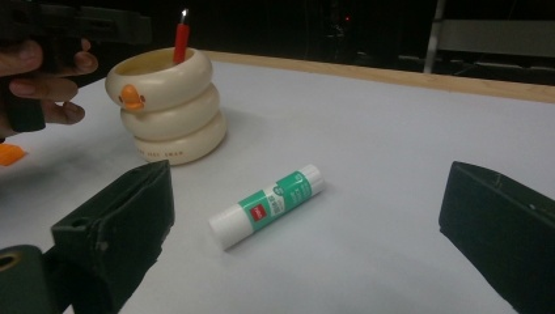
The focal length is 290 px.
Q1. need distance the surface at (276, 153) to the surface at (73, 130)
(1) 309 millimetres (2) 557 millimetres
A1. (1) 309 millimetres

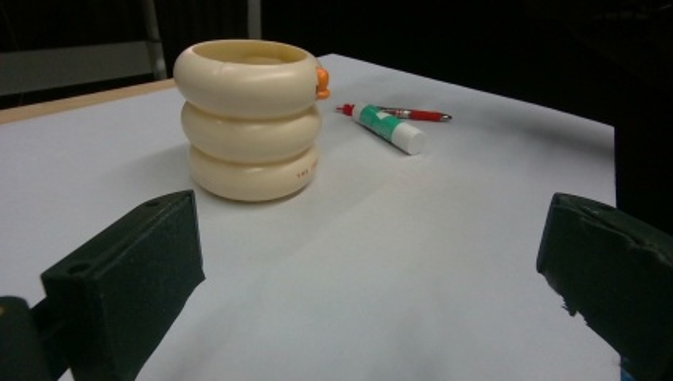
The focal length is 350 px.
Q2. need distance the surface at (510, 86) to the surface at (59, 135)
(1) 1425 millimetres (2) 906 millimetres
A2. (2) 906 millimetres

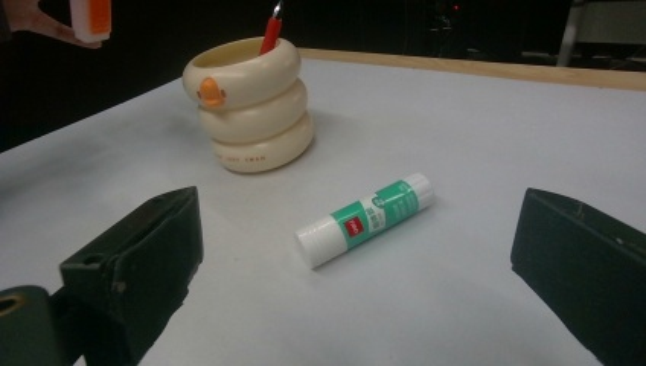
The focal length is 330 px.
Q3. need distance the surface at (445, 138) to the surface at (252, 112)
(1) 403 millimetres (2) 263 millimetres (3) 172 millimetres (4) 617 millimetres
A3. (3) 172 millimetres

